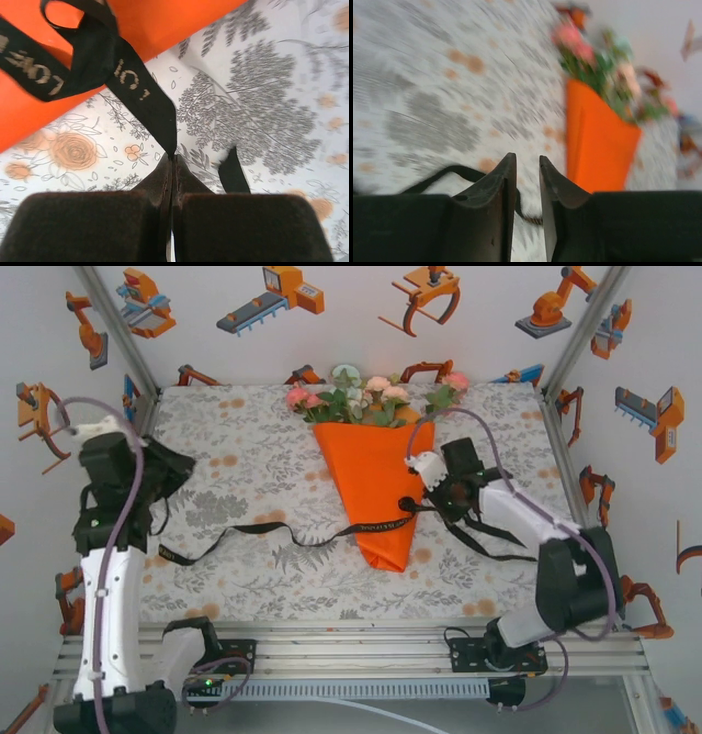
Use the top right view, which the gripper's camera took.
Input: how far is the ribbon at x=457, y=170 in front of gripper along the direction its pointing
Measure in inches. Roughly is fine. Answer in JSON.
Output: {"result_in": 4}
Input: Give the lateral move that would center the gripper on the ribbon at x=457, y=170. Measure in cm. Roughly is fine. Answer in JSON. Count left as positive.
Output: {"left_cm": 13}
